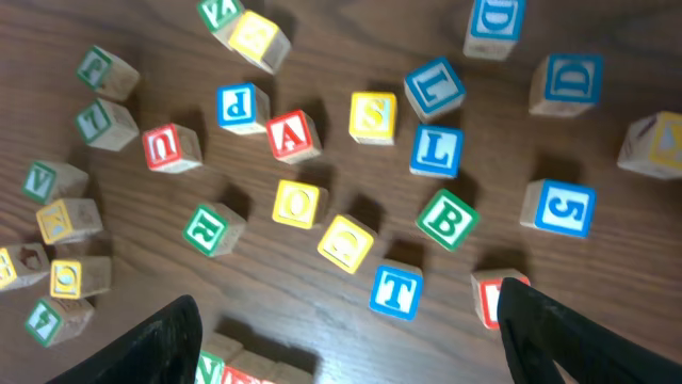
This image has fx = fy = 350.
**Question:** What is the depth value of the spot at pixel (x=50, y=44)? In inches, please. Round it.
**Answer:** 13 inches.

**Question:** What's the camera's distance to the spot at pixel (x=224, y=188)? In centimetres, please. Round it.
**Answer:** 29 centimetres.

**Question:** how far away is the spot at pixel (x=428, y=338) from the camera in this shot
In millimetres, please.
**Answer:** 249 millimetres.

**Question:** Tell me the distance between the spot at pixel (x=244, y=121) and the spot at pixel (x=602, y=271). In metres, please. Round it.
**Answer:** 0.27 metres.

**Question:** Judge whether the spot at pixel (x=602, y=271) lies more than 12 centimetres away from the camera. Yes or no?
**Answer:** Yes.

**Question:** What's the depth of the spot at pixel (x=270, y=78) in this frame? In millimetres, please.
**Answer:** 285 millimetres.

